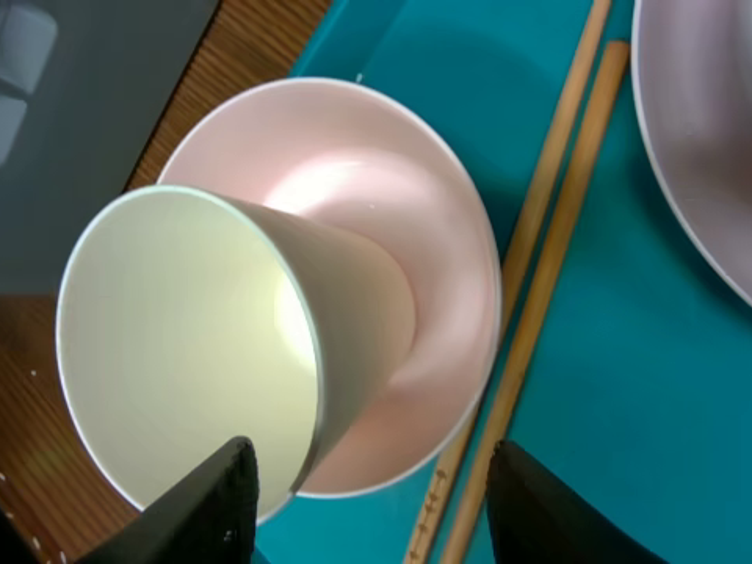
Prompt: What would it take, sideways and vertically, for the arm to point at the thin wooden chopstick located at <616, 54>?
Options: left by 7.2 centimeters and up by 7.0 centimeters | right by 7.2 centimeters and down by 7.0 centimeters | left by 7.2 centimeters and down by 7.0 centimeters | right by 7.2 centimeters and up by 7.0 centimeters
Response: right by 7.2 centimeters and up by 7.0 centimeters

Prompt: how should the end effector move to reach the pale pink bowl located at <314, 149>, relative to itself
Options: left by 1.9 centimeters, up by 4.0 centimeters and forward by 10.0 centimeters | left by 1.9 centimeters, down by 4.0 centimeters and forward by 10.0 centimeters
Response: left by 1.9 centimeters, up by 4.0 centimeters and forward by 10.0 centimeters

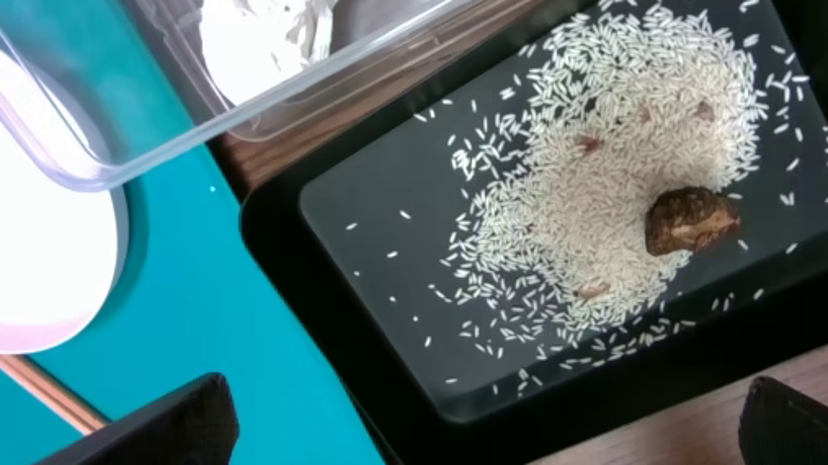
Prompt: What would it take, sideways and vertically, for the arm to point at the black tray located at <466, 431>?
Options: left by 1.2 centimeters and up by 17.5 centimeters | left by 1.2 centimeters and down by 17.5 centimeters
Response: left by 1.2 centimeters and down by 17.5 centimeters

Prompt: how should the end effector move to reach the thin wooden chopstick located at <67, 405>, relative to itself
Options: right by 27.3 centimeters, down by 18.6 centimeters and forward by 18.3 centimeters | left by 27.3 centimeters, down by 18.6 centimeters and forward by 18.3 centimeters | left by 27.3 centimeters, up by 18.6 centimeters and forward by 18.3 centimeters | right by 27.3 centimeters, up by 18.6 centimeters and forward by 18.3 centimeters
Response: left by 27.3 centimeters, down by 18.6 centimeters and forward by 18.3 centimeters

